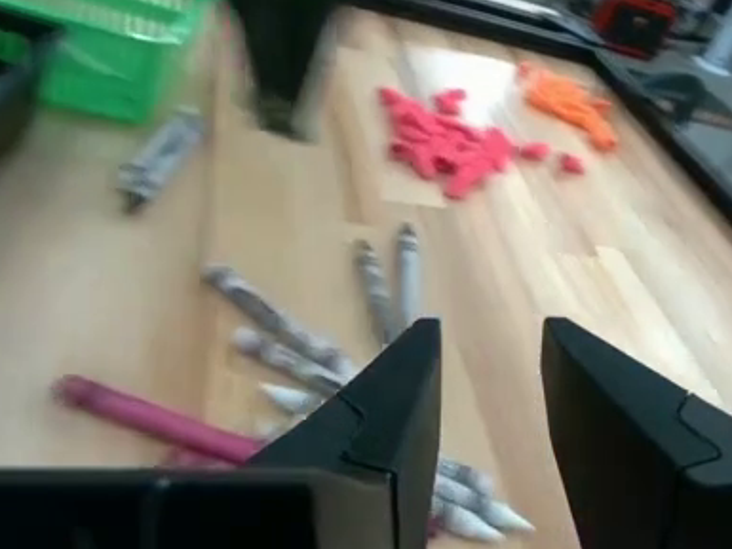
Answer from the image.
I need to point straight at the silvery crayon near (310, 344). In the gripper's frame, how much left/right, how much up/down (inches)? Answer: 2.5 in left, 2.9 in down
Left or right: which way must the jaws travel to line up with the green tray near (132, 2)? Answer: Left
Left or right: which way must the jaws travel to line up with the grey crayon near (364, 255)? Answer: Left
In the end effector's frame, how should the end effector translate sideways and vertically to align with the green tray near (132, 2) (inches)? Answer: 8.0 in left, 2.2 in up
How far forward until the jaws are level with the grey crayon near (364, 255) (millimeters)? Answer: 182 mm
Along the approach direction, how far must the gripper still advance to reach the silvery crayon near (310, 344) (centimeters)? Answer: 12.1 cm
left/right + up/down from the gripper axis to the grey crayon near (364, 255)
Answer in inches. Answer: 1.9 in left, 2.4 in down
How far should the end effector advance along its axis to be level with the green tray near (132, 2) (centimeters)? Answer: 31.3 cm
